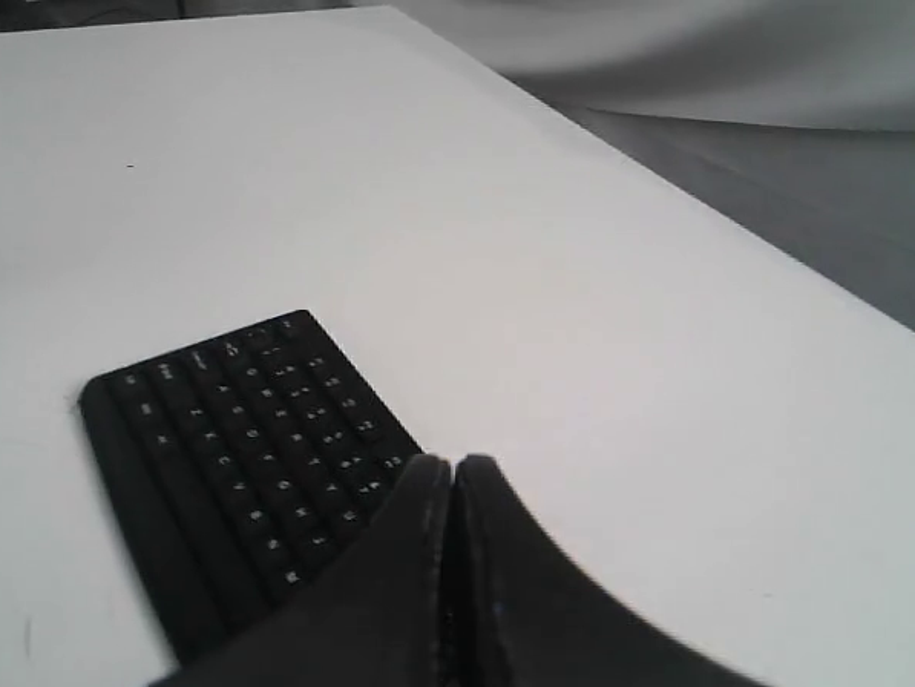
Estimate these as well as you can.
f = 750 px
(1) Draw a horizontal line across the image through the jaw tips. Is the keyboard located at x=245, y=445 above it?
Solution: Yes
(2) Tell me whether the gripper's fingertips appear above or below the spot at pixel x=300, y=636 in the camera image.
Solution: Above
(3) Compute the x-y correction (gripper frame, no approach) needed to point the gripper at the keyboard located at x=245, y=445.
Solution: 4.0 inches to the left, 4.6 inches down
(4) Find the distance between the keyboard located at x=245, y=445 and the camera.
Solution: Around 15.6 inches
